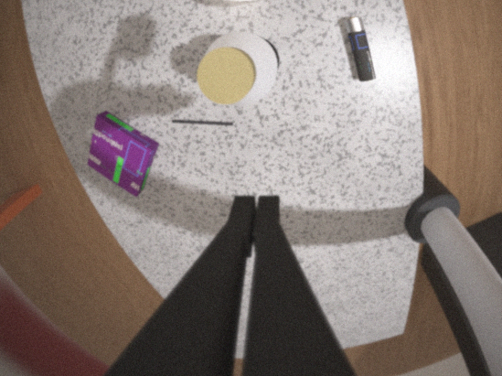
Report the distance the battery lies ahead of the fingertips along the gripper's heading.
about 6.4 inches
How far to the left or right of where the gripper is pointing is the battery?
right by 3.4 inches
Does the ray from the fingers go within 2 inches of the driver bit? Yes or no?
no
How far back from the lens is the bottle?
about 4.8 inches
Operator question: how far should I jog the arm left/right and up/down to center on the bottle?
left by 0.5 inches and up by 1.9 inches
fingertips—the box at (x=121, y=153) distance?
about 10.0 inches
